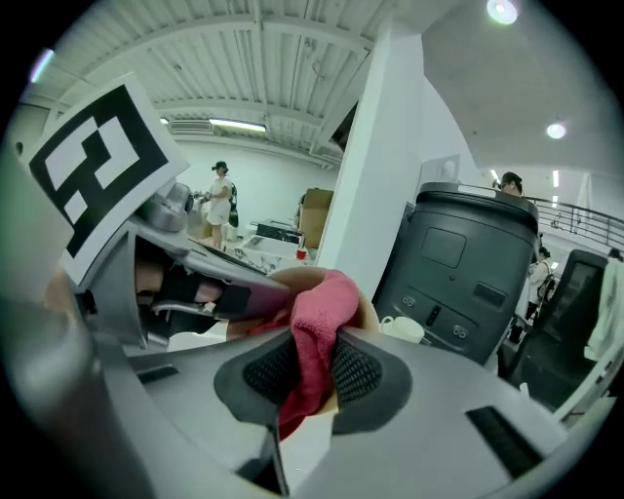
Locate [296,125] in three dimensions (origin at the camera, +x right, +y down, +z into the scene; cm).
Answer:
(-39.1, -277.8, 261.0)

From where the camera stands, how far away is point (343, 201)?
604 mm

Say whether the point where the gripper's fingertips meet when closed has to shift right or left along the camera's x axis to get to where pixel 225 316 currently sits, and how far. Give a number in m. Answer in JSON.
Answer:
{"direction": "left", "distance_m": 0.056}

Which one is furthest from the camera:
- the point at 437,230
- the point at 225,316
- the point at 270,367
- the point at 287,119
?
the point at 287,119

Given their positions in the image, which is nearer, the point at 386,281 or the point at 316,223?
the point at 386,281

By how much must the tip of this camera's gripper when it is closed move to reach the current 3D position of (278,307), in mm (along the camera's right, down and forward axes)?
(-27, -3, 24)

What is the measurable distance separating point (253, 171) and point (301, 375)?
181.20 inches

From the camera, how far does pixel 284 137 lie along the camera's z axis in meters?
3.243

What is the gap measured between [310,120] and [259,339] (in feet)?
10.999

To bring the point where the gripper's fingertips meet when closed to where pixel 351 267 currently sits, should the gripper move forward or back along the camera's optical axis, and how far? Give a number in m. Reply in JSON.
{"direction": "forward", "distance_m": 0.484}

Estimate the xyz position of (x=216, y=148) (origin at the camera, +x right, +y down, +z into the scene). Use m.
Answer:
(-2.835, -3.028, 3.289)

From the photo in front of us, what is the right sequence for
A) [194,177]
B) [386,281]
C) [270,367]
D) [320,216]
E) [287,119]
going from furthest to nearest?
1. [194,177]
2. [287,119]
3. [320,216]
4. [386,281]
5. [270,367]

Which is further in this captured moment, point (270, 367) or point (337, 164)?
point (337, 164)

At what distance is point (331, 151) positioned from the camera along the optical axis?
3182 millimetres

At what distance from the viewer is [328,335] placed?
0.089 metres

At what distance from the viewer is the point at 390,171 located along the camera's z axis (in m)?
0.503

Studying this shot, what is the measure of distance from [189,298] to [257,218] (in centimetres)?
434.2

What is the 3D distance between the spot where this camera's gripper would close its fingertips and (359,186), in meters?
0.521

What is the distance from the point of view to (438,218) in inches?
19.02

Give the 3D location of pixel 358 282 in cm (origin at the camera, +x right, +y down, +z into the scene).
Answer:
(18.7, 12.6, 61.9)

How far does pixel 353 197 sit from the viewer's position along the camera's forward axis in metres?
0.519

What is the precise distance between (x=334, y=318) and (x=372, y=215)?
0.530m

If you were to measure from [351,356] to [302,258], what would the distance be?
2.960 feet

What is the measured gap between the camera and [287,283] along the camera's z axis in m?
0.150

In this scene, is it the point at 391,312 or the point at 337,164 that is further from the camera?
the point at 337,164

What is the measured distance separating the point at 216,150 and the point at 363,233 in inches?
197.11

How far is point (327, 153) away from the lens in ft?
10.945
